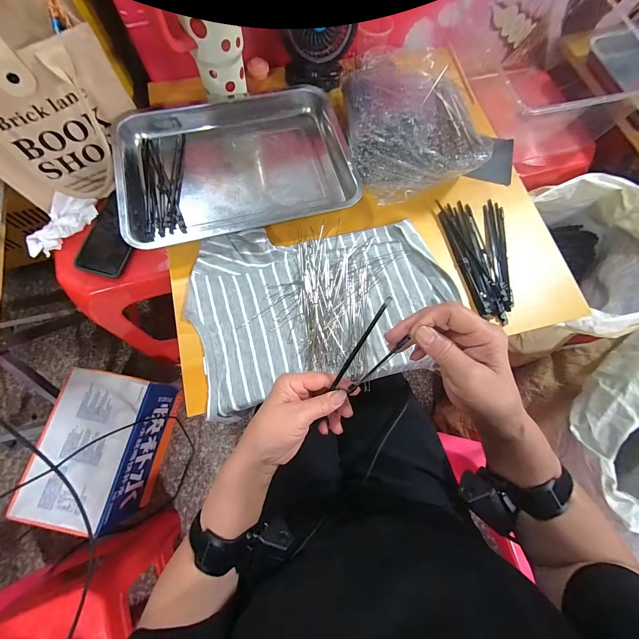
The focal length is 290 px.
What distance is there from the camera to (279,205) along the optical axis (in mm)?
467

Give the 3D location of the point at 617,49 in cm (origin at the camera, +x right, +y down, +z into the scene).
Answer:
(60.6, -54.8, 59.7)

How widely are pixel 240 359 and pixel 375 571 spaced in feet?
0.874

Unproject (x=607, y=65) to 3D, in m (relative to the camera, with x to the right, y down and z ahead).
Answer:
(0.603, -0.532, 0.616)

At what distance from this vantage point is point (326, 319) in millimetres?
408

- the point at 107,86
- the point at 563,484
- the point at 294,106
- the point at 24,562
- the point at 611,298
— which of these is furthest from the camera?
the point at 24,562

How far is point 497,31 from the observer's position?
2.049 feet

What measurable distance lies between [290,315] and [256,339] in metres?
0.057

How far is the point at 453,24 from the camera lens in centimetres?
58.0

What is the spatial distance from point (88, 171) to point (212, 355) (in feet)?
1.321

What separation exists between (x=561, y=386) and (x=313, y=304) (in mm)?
570

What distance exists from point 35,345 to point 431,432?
3.724 feet

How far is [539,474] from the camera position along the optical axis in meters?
0.273

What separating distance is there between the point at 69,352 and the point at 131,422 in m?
0.438

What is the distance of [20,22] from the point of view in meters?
0.406

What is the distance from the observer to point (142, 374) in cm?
88.7

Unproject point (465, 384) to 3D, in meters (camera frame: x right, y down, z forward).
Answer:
(0.122, 0.054, 0.245)

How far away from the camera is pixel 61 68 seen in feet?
1.239

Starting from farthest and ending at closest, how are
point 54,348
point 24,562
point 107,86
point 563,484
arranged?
point 54,348
point 24,562
point 107,86
point 563,484

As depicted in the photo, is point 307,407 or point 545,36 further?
point 545,36

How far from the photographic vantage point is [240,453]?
11.29 inches

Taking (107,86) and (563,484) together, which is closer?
(563,484)

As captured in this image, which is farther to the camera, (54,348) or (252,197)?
(54,348)
